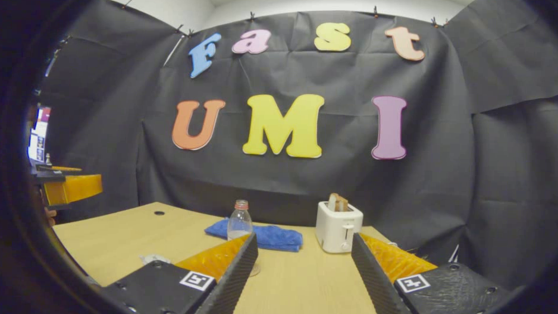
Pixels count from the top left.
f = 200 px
Input: farther from camera: the spot at (160, 110) or the spot at (196, 226)? Tell me briefly.
Output: The spot at (160, 110), I'd say.
Input: Report the depth value at the spot at (376, 13). Answer in cm. Answer in a sentence.
Output: I'd say 74 centimeters.
Input: If I'm looking through this camera, how far away is the spot at (463, 190), in cm? Tell me briefly.
Output: Somewhere near 49 centimeters.
Input: Is it the spot at (156, 185) or the spot at (457, 121) that's closer to the camera? Tell me briefly.
Output: The spot at (457, 121), I think.
Input: From where this photo was taken, how far away is the spot at (171, 87), in cm? Answer in a sentence.
Output: Its depth is about 111 centimeters.
